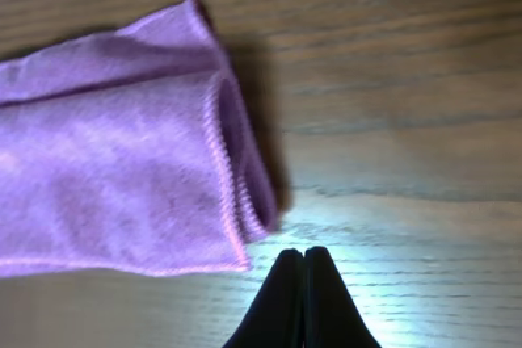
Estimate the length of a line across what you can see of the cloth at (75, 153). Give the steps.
Actual size ≈ 11.1 cm
Opposite edges: (71, 41), (81, 268)
Size in pixels = √((81 − 71)² + (268 − 41)²) = 227 px
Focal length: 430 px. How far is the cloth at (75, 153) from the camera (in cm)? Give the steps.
Distance = focal length × actual size / size in pixels = 430 × 11.1 / 227 = 21.0 cm
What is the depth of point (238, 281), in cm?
20.0
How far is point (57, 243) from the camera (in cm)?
21.5
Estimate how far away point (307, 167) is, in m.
0.18
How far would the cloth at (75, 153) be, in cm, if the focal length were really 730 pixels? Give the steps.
Distance = focal length × actual size / size in pixels = 730 × 11.1 / 227 = 35.7 cm
